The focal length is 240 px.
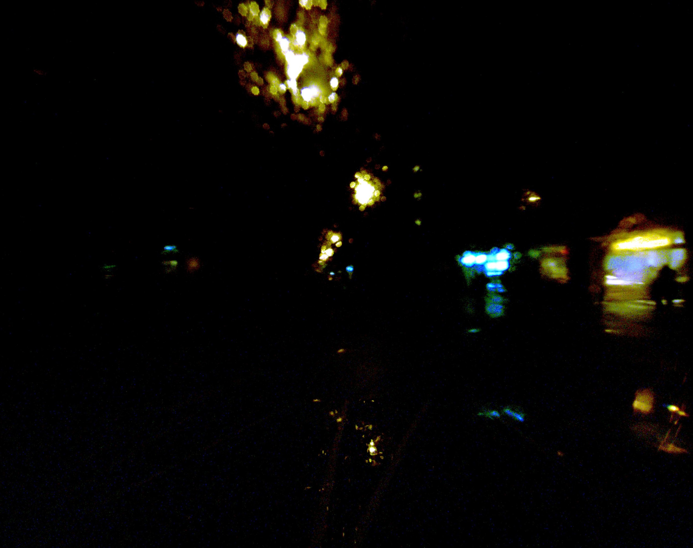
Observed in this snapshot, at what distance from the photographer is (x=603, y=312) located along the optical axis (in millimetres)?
9655

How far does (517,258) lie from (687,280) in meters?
7.16

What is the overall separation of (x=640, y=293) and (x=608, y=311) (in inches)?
150

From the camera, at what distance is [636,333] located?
6.70m

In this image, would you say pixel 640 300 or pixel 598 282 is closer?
pixel 640 300

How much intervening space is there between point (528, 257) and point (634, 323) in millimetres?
7814

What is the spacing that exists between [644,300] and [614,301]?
107 centimetres

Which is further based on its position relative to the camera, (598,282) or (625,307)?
(598,282)

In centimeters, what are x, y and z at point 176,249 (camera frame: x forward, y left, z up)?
(1559, 1100, 173)

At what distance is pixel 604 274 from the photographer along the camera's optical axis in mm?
11272

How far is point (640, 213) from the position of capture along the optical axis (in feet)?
31.4

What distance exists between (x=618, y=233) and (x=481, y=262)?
8.67 m

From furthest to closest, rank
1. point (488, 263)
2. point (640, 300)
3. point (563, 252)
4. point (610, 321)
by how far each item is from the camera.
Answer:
point (488, 263) → point (563, 252) → point (640, 300) → point (610, 321)

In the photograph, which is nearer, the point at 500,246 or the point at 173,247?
the point at 173,247

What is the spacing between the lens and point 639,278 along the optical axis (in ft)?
38.6

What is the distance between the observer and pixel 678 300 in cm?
843

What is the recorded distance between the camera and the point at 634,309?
9.67 m

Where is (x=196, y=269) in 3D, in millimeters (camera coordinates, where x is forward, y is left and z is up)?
(15981, 9966, 450)

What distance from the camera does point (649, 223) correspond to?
9344mm

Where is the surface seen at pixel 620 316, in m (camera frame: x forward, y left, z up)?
(8.77, -9.84, -1.44)

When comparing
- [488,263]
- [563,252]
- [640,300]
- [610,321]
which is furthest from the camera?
[488,263]

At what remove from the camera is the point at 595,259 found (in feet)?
36.9

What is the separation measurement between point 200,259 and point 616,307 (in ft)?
72.9
